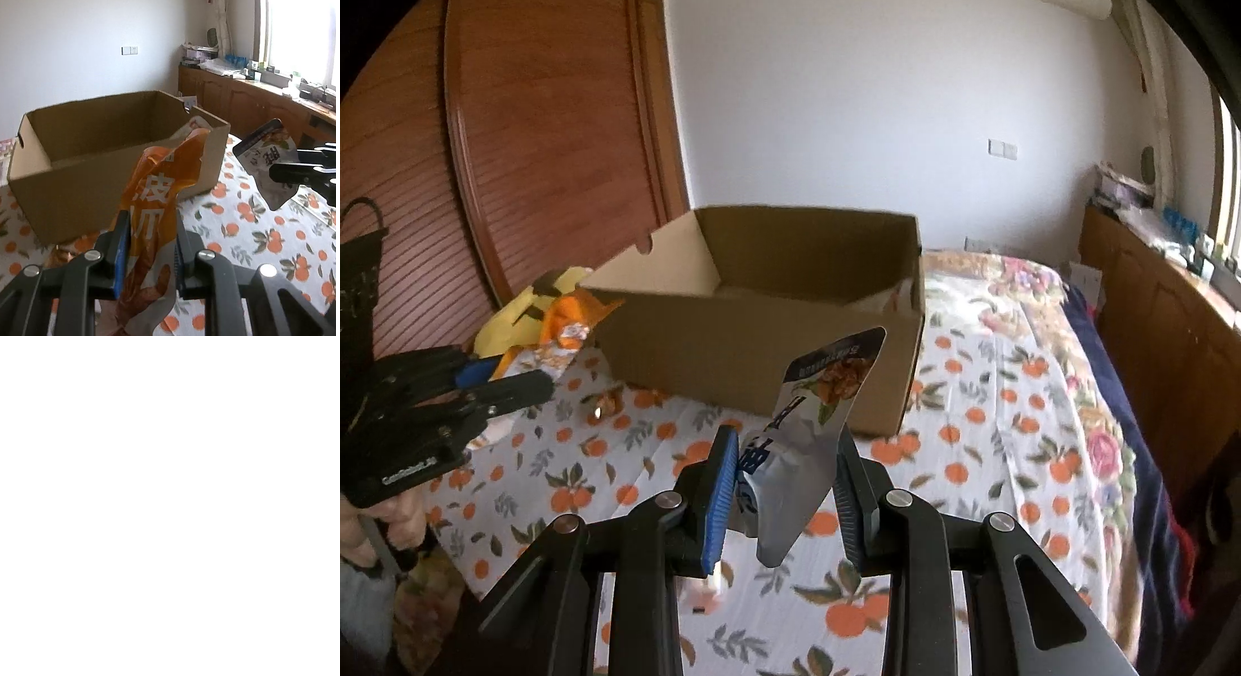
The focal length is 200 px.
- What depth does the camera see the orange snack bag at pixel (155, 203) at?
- Approx. 10.8 cm
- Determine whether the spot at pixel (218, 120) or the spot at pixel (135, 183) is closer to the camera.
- The spot at pixel (135, 183)
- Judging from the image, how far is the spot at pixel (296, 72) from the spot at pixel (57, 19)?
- Approx. 210.9 cm
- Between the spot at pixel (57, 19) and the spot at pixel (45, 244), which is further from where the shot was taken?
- The spot at pixel (57, 19)
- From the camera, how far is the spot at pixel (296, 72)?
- Approx. 130.9 cm
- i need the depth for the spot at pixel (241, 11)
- Approx. 152.7 cm
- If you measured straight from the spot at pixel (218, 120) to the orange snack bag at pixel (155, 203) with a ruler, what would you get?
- Approx. 24.3 cm
